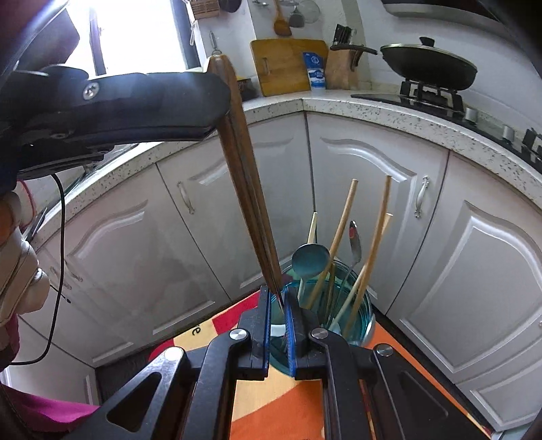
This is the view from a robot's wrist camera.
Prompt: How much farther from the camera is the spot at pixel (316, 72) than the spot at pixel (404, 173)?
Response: 294mm

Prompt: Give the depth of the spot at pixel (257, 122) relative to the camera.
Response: 515mm

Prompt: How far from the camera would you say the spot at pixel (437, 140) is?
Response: 254mm

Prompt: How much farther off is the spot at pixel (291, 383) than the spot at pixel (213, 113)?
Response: 199mm

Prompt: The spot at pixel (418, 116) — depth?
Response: 263mm

